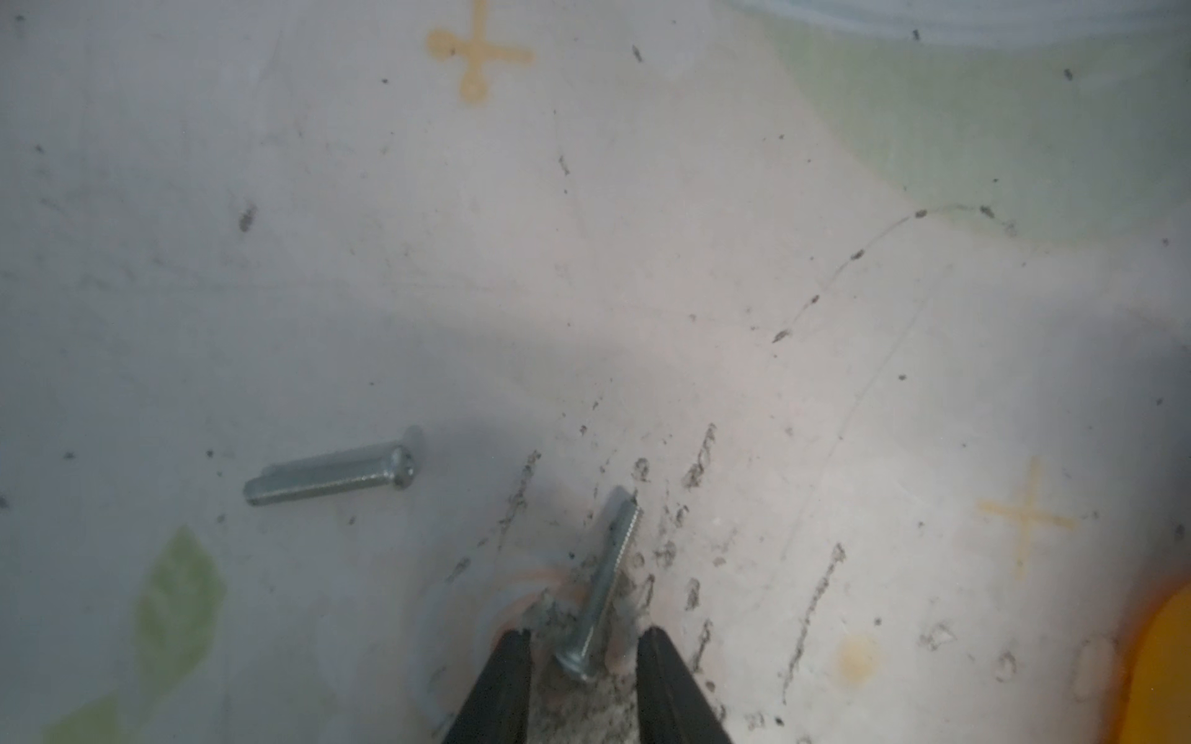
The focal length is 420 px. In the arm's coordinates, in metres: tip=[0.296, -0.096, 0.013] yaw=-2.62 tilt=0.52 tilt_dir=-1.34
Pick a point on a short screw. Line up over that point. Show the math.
Short screw: at (572, 655)
Where the gripper would land: (579, 626)
Gap right in the picture ≈ -0.001 m
Gap up in the picture ≈ -0.006 m
Picture right, in the arm's axes = (cos(yaw), sin(yaw)) = (cos(-2.62), sin(-2.62)) = (-0.867, -0.498)
Picture up, in the arm's axes = (-sin(yaw), cos(yaw)) = (0.498, -0.867)
Move = gap right × picture right + gap up × picture up = -0.001 × (-0.867, -0.498) + (-0.006) × (0.498, -0.867) = (-0.002, 0.006) m
Target = tip + move = (0.296, -0.096) + (-0.002, 0.006) = (0.294, -0.090) m
Distance to move = √((-0.002)² + 0.006²) = 0.006 m
Lined up already (within 0.02 m)? 0.006 < 0.02, so yes
